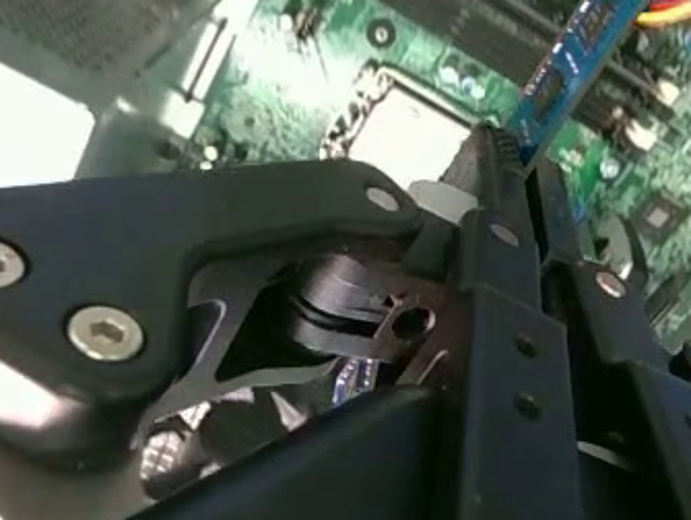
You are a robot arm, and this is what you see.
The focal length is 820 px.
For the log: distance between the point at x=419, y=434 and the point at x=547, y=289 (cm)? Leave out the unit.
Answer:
5.3
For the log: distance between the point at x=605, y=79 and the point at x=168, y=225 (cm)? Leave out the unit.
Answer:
27.0
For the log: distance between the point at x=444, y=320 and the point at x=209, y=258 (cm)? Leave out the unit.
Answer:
3.2
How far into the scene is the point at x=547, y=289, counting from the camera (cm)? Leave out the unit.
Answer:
13.0
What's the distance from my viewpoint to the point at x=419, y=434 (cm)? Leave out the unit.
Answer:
8.5
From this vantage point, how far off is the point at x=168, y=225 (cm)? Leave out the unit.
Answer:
9.2
